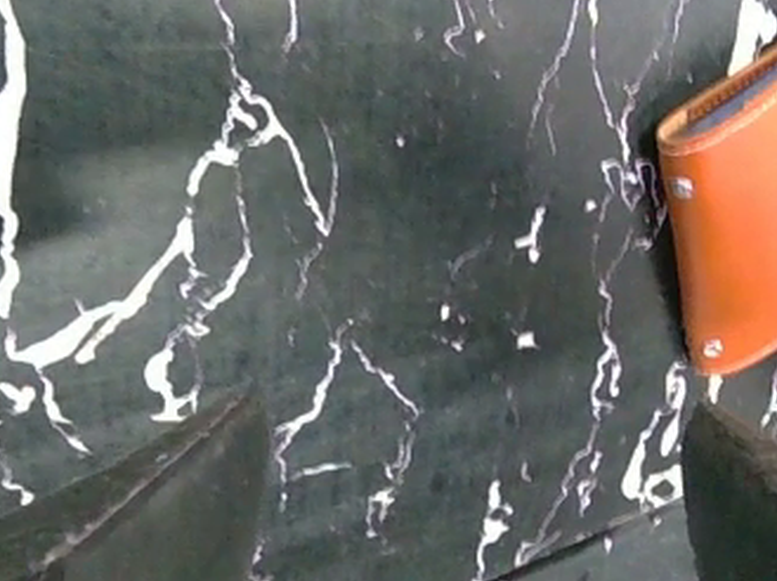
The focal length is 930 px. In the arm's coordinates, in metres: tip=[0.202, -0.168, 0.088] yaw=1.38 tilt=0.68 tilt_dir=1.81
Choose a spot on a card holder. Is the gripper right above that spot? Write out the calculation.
Card holder: pixel (773, 159)
Going straight down, the gripper lands at: (269, 212)
Gap right in the picture: about 0.144 m
Gap up in the picture: about -0.021 m (measured in the arm's xy plane; from this camera angle, the point appears above the landing spot)
Picture right, in the arm's axes = (cos(yaw), sin(yaw)) = (cos(1.38), sin(1.38)) = (0.190, 0.982)
Picture up, in the arm's axes = (-sin(yaw), cos(yaw)) = (-0.982, 0.190)
Move = gap right * picture right + gap up * picture up = 0.144 * (0.190, 0.982) + (-0.021) * (-0.982, 0.190) = (0.048, 0.137) m
Goal = tip + move = (0.202, -0.168) + (0.048, 0.137) = (0.250, -0.031) m
Length of the move = sqrt(0.048^2 + 0.137^2) = 0.145 m
Lined up (within 0.02 m)? 0.145 >= 0.02, so no
